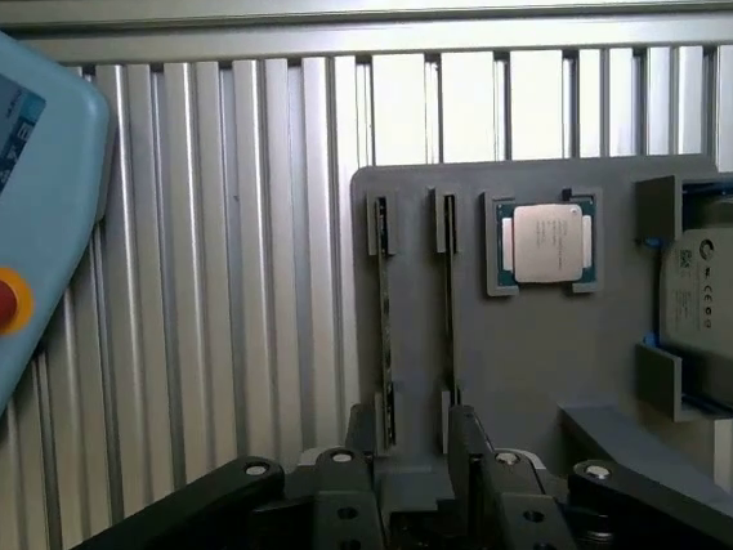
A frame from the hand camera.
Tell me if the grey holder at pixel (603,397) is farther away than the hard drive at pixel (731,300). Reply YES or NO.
YES.
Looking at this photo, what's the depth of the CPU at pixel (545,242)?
27.5 cm.
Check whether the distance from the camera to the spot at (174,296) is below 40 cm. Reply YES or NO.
YES.
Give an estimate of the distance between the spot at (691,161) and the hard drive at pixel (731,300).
9.9 cm.
